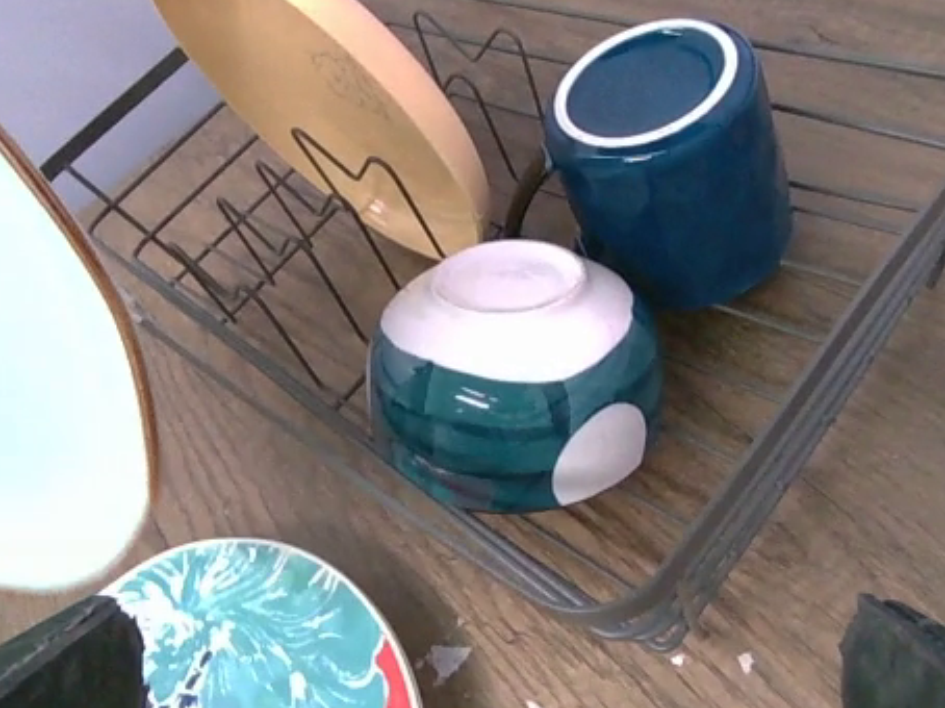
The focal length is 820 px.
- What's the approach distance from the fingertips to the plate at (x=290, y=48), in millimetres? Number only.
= 344
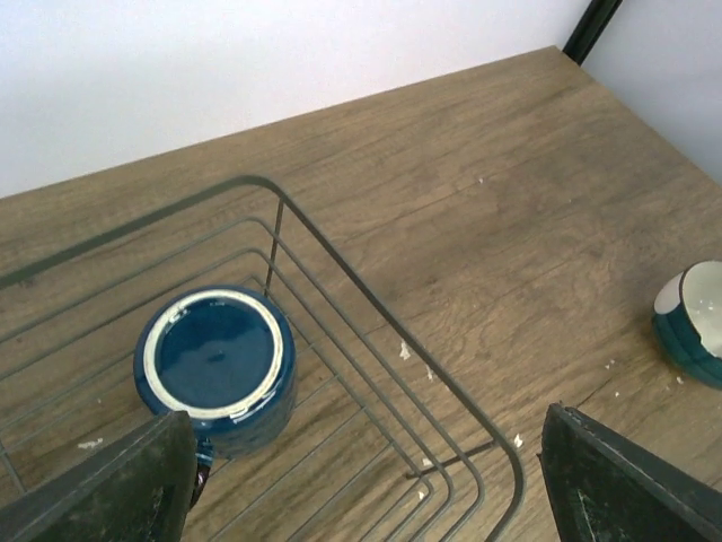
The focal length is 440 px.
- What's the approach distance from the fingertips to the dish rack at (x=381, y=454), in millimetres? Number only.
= 165
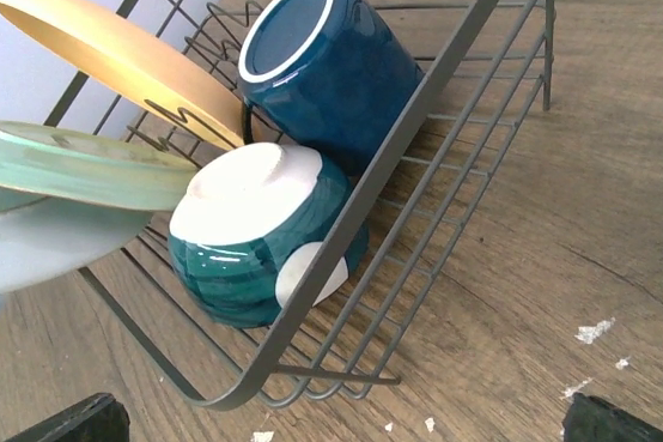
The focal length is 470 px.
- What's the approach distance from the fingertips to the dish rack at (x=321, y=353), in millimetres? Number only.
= 76
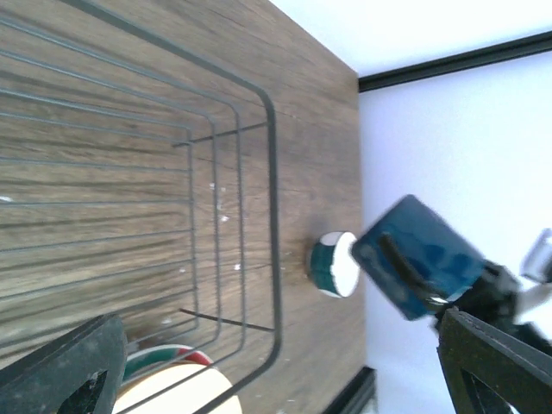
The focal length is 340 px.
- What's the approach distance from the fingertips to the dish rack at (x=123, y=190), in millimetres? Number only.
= 217
